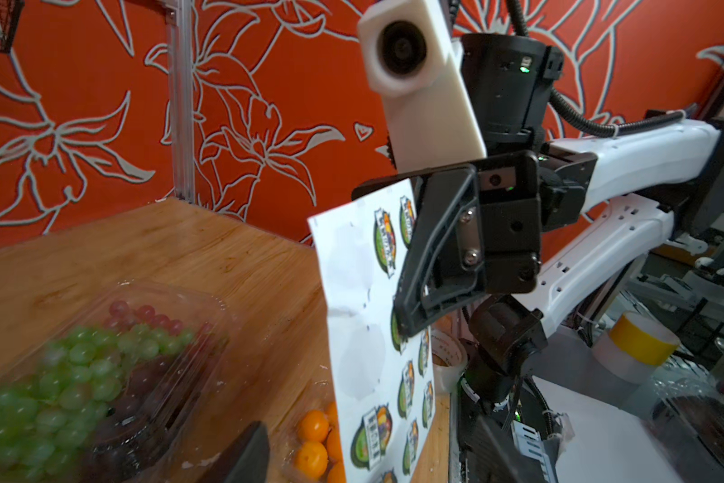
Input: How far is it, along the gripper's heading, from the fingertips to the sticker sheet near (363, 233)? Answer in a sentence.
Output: In the pointing direction, the distance still to close between the jaws and the sticker sheet near (363, 233) is 28 mm.
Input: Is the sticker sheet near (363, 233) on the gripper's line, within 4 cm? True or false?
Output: false
